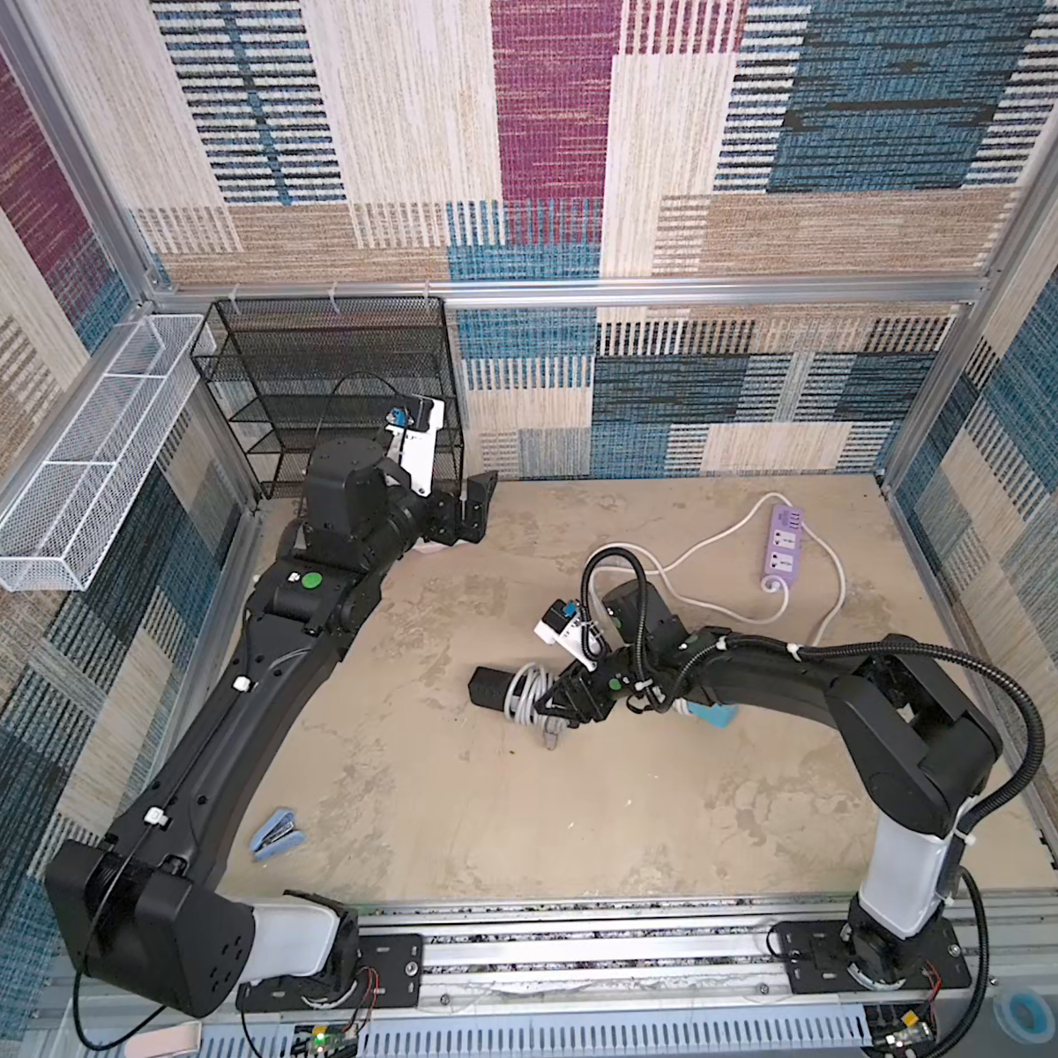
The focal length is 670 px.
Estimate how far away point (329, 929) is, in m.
0.635
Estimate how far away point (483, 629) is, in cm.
104.6
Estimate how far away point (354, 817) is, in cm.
86.1
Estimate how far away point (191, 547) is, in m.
1.078
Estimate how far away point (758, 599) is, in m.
1.067
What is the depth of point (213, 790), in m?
0.431
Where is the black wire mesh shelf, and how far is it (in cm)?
(295, 380), 110.2 cm
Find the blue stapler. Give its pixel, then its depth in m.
(280, 835), 0.821 m
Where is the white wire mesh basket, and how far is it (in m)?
(62, 528), 0.720 m
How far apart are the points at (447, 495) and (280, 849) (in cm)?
51.8
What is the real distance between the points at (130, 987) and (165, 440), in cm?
61.1
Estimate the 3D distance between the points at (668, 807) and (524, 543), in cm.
48.7
